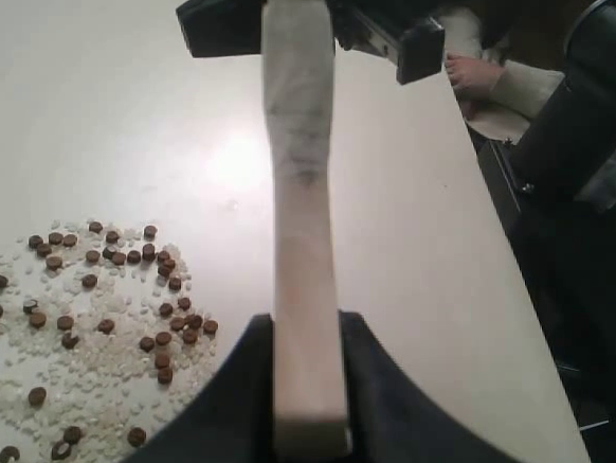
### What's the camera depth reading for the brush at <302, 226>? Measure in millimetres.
96 mm

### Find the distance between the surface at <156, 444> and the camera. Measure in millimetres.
70 mm

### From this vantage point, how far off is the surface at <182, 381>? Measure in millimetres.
263 mm

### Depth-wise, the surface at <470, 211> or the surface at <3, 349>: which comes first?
the surface at <3, 349>

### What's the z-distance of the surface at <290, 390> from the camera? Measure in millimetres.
80 mm

